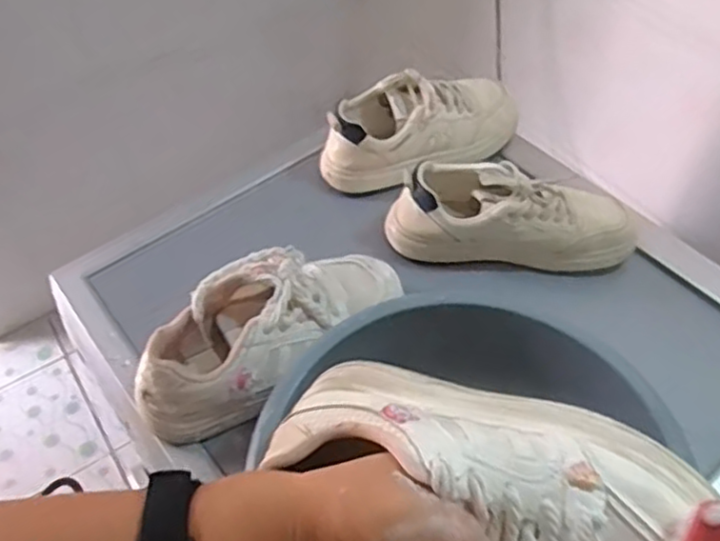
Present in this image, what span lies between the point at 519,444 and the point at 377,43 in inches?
47.41

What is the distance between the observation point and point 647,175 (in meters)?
1.101

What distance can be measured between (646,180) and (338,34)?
677 mm

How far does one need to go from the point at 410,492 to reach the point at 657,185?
0.931 meters

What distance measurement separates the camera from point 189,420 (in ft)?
1.869

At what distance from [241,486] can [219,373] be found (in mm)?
197

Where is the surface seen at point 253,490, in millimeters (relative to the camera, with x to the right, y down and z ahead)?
(-54, 112, 346)

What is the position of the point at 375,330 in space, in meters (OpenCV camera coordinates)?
(0.012, 0.046, 0.531)

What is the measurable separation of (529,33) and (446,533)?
1.012 metres

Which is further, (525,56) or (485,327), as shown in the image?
(525,56)

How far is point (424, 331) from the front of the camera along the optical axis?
0.541 m

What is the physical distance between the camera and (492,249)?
2.260 ft

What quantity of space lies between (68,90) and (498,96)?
1.241 m

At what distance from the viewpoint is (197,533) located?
0.335m

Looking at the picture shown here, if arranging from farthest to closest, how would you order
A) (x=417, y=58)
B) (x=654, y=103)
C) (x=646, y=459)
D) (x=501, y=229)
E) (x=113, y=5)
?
(x=113, y=5), (x=417, y=58), (x=654, y=103), (x=501, y=229), (x=646, y=459)

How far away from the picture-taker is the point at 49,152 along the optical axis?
1.862 metres

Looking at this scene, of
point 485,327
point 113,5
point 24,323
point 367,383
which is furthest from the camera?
point 24,323

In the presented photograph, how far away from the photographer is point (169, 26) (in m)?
1.607

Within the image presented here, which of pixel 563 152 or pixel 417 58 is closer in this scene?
pixel 563 152

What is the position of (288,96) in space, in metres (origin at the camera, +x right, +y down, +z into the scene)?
(-0.189, -0.456, 1.787)

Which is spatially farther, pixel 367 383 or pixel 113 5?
pixel 113 5

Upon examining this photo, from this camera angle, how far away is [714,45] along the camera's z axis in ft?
3.025

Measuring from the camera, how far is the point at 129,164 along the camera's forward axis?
73.21 inches
